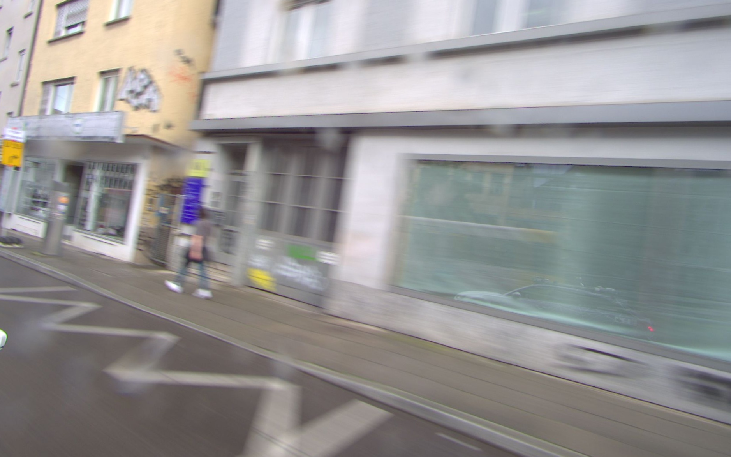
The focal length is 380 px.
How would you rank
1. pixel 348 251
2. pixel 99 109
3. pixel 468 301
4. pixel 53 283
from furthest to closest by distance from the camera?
1. pixel 99 109
2. pixel 53 283
3. pixel 348 251
4. pixel 468 301

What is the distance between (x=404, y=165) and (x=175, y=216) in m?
7.82

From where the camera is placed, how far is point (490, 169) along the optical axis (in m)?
5.60

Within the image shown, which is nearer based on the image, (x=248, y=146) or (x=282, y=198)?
(x=282, y=198)

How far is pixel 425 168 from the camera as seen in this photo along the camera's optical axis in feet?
20.1

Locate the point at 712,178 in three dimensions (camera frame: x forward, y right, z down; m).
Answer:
(4.36, 3.94, -0.55)

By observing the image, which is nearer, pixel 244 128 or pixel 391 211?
pixel 391 211

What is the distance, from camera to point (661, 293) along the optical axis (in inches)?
173

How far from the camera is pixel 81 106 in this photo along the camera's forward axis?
1287cm

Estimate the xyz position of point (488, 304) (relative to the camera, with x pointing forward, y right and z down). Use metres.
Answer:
(5.37, 1.73, 1.03)

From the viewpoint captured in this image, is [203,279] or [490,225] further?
[203,279]

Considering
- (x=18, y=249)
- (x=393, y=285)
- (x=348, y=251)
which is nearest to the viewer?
(x=393, y=285)

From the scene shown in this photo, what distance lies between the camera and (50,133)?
12230 mm

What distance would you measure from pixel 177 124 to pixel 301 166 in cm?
518

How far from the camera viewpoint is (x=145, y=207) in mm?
10418

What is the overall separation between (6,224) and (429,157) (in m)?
17.6

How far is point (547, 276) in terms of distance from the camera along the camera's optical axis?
504cm

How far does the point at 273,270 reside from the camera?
26.0ft

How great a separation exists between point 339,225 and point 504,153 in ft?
10.5

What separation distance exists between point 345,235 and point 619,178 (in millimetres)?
4062

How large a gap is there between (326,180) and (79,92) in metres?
11.0

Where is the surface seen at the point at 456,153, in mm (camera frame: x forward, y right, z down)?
(5818, 1380, -1091)

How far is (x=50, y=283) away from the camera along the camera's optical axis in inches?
283
